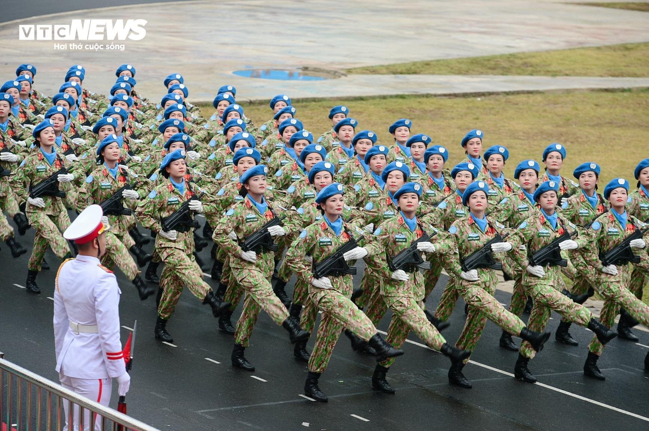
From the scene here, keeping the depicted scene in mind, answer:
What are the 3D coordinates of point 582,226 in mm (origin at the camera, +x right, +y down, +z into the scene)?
(2972, 129, 20469)

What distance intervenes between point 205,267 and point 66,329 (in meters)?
11.4

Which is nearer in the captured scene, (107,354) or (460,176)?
(107,354)

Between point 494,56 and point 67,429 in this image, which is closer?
point 67,429

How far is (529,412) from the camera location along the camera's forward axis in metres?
15.9

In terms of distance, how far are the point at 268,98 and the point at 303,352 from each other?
29.8 m

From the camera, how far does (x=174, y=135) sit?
21453 mm

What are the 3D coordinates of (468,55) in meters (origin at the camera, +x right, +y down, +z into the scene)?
(5.08, -5.65, 62.84)

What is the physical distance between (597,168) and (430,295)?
3045mm

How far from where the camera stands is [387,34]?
7162cm

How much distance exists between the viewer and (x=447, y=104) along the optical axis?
49687 millimetres

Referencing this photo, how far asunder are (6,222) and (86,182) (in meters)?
2.04

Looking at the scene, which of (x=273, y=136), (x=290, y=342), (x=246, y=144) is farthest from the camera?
(x=273, y=136)

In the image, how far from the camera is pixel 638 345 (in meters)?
19.9

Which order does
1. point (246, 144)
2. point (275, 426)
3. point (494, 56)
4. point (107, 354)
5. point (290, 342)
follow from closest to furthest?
1. point (107, 354)
2. point (275, 426)
3. point (290, 342)
4. point (246, 144)
5. point (494, 56)

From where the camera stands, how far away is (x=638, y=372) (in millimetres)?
18266

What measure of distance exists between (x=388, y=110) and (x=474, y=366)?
2966 cm

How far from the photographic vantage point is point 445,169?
2436 centimetres

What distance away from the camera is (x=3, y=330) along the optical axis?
18.0m

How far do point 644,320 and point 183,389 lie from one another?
4.78m

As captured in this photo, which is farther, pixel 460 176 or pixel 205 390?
pixel 460 176

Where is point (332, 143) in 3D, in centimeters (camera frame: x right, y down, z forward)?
(11, -104, 2566)

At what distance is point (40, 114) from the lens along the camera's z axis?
29875 mm
